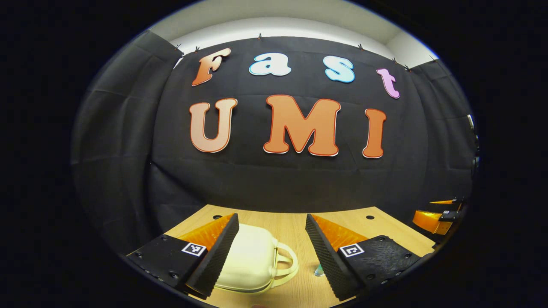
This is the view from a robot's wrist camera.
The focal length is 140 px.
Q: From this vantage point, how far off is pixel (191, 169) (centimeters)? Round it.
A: 70 centimeters
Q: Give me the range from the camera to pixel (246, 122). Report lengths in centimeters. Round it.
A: 64 centimeters
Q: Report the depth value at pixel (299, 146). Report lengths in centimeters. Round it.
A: 64 centimeters
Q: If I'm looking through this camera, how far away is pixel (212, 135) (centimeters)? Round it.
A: 67 centimeters
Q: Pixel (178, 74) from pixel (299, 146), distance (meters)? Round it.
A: 0.99 meters
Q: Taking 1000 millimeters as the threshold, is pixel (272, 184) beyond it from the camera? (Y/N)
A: N
